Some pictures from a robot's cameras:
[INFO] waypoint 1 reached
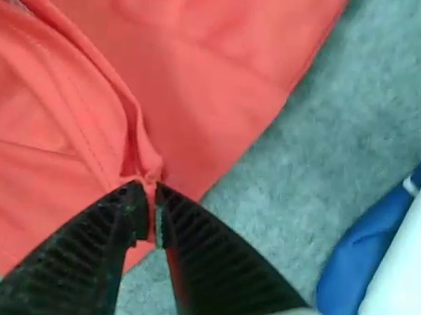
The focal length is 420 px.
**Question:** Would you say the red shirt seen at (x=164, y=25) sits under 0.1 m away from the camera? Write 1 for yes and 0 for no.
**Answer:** 0

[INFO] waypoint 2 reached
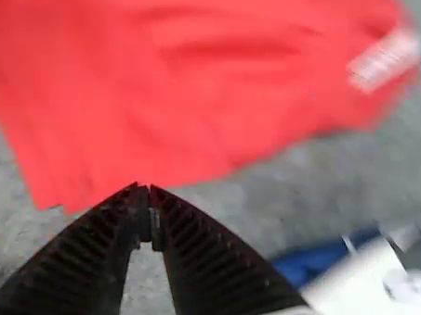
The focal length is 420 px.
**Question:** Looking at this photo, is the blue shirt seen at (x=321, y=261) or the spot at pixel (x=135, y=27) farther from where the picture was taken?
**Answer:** blue shirt seen at (x=321, y=261)

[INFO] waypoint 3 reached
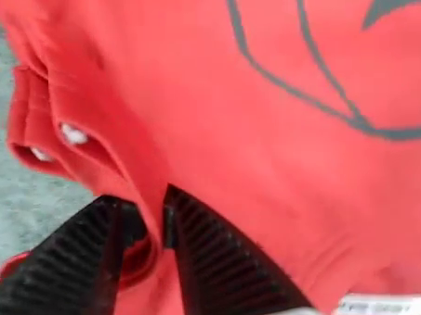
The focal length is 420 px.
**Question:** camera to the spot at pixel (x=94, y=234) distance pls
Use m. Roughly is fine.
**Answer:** 0.11

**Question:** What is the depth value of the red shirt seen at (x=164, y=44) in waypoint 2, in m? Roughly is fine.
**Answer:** 0.20

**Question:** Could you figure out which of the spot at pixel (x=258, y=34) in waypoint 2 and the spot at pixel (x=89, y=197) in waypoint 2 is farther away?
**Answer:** spot at pixel (x=89, y=197) in waypoint 2

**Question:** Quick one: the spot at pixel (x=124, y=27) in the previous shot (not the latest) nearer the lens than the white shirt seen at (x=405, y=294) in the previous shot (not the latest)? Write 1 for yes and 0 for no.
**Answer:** 1

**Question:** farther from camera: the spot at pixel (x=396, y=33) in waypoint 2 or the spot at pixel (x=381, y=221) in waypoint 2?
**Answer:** spot at pixel (x=381, y=221) in waypoint 2

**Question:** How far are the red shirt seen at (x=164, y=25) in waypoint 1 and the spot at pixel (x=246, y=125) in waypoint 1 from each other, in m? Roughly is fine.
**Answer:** 0.06

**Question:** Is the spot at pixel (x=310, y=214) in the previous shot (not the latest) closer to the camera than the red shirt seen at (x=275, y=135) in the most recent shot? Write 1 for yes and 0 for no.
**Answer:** 0

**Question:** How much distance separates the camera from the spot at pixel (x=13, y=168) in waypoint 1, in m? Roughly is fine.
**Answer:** 0.19

